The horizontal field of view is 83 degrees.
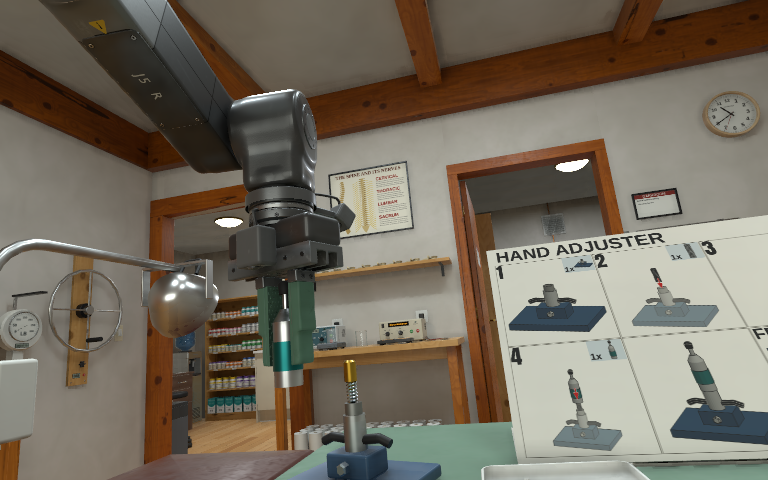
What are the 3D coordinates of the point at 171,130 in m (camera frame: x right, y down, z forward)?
(-0.196, -0.101, 0.403)

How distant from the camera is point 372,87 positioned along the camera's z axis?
3.354 m

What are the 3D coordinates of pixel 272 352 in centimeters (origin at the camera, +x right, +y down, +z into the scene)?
(-10.3, 10.4, 40.4)

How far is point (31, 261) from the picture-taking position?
2696 mm

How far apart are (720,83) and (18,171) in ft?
14.752

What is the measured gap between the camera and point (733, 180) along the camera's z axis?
2.738 m

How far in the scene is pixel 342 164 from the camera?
3.403 m

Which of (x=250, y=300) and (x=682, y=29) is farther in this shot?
(x=250, y=300)

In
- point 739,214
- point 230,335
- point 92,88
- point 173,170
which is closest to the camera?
point 739,214

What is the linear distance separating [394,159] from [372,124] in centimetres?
31.5

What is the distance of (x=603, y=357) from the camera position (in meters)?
0.521

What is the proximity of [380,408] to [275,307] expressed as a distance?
9.141ft

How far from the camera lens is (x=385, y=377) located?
3019mm

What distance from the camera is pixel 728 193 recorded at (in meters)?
2.731

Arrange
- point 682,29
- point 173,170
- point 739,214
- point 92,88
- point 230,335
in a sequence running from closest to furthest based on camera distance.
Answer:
point 739,214 < point 682,29 < point 92,88 < point 173,170 < point 230,335

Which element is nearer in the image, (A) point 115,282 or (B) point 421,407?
(B) point 421,407

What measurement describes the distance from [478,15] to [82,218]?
3.013 meters

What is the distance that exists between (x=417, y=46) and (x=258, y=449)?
12.504ft

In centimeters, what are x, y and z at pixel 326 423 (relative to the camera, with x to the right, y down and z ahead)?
(-40.2, 128.2, 305.7)

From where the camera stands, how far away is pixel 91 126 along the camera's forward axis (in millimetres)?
3218

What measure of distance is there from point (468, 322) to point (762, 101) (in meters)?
2.339

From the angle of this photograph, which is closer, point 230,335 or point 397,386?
point 397,386

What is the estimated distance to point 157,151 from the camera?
3.731 meters
